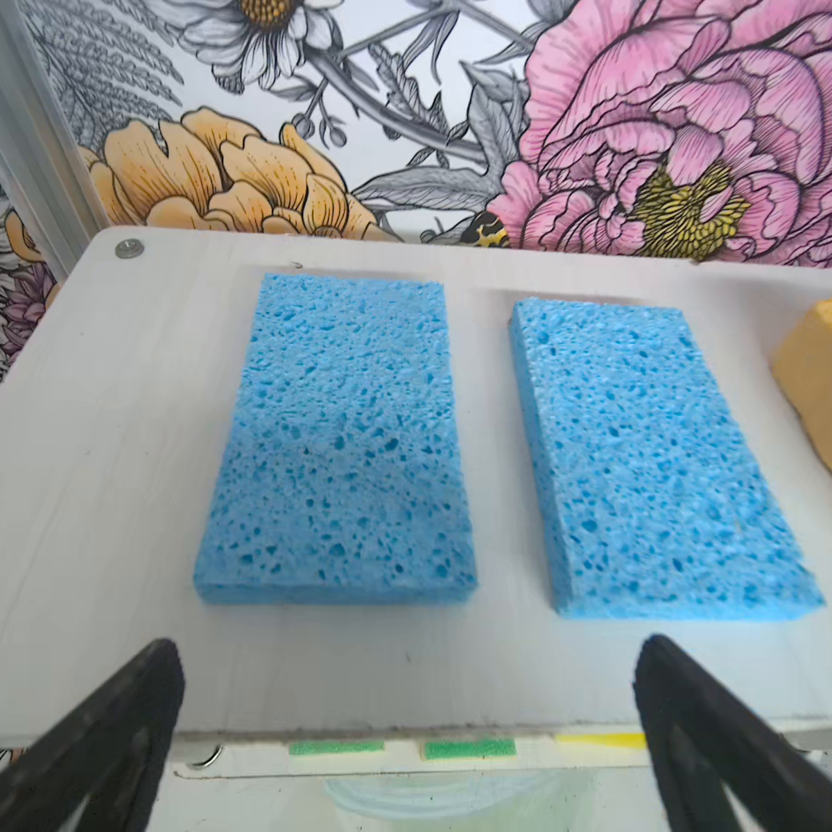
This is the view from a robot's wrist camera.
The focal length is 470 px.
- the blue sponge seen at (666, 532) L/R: right
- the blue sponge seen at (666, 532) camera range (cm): 14.3
